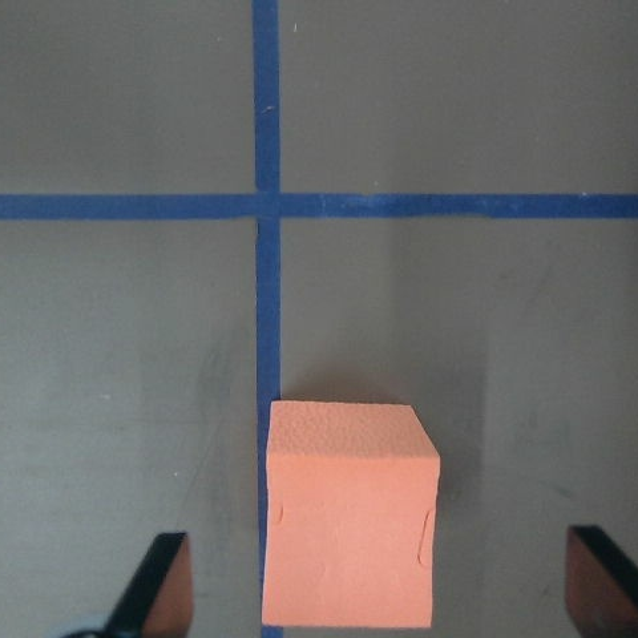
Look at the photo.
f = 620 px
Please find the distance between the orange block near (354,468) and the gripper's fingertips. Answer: The fingertips are 4.6 centimeters from the orange block near (354,468).
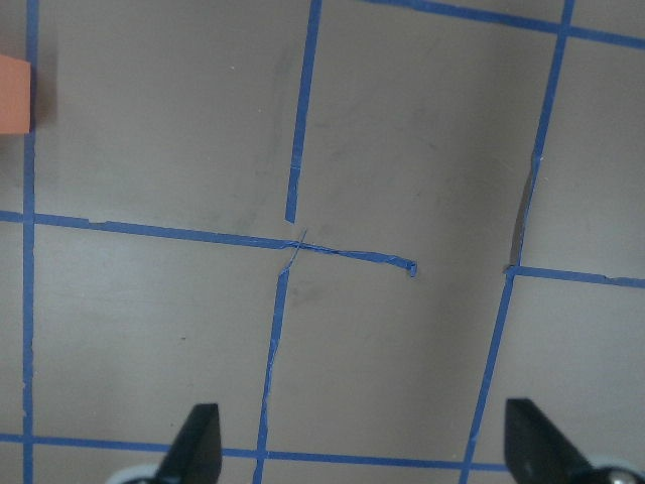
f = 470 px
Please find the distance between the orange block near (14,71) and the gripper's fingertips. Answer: The fingertips are 40.8 centimeters from the orange block near (14,71).
